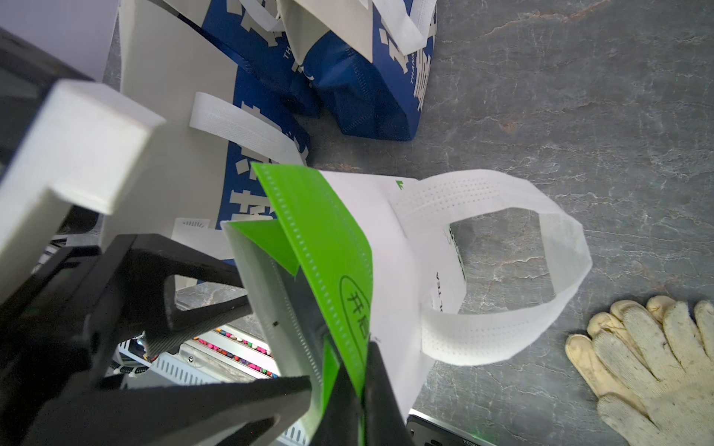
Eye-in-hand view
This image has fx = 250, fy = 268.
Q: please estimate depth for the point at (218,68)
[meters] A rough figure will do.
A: Close to 0.21 m.
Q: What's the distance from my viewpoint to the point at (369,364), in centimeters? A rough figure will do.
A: It's 8 cm away.
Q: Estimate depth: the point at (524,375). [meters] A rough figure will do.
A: Around 0.34 m.
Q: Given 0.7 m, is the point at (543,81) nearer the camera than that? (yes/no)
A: yes
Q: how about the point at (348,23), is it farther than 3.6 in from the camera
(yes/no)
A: yes
